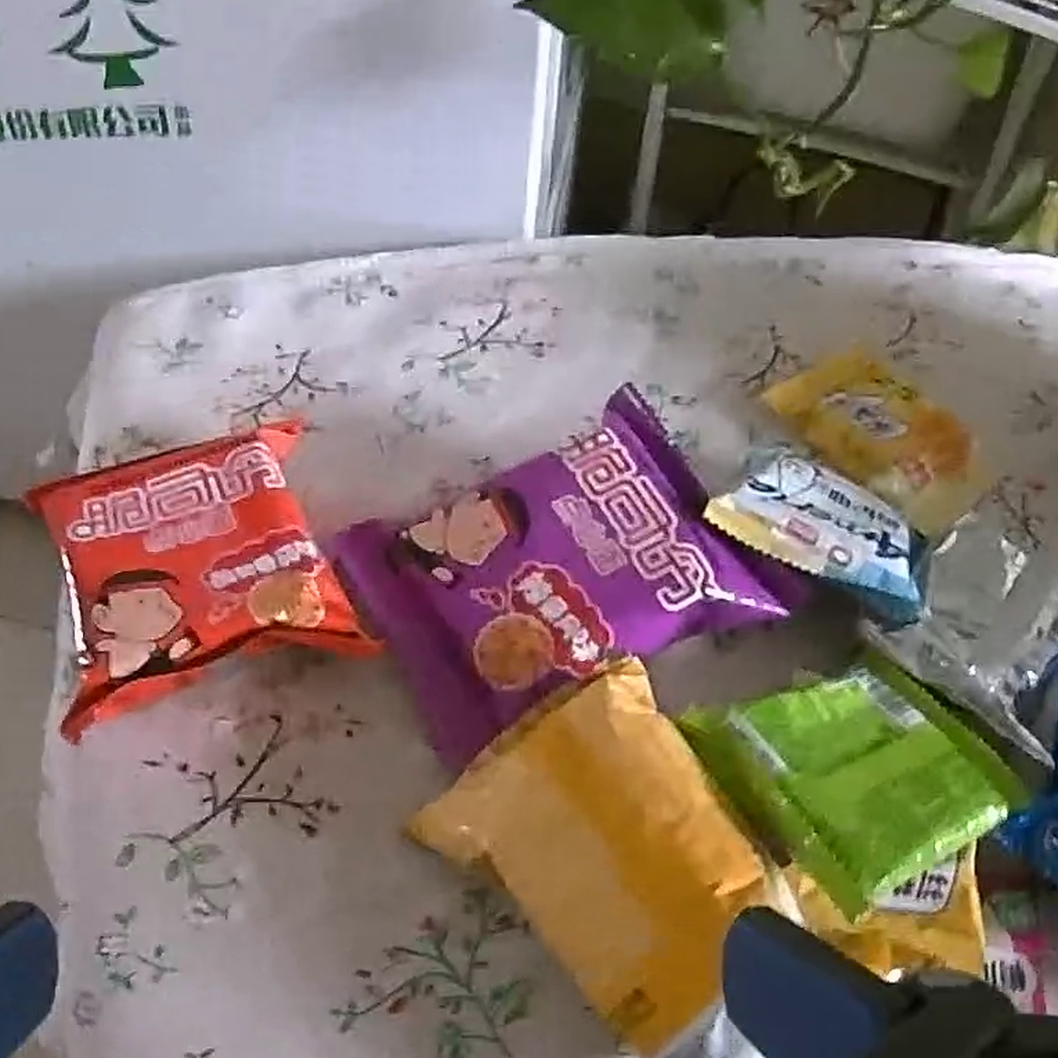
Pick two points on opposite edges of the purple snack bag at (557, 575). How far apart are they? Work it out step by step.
Real span ≈ 10.3 cm
Opposite edges: (396, 659), (704, 500)
Span in the image = √((704 − 396)² + (659 − 500)²) = 347 px
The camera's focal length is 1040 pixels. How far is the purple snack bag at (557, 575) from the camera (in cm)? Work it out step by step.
Depth = focal length × real span ÷ span in the image = 1040 × 10.3 ÷ 347 = 30.9 cm
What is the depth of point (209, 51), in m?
0.372
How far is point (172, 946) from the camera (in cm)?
25.9
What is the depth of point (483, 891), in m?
0.266
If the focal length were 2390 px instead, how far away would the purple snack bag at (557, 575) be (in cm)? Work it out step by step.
Depth = focal length × real span ÷ span in the image = 2390 × 10.3 ÷ 347 = 70.9 cm
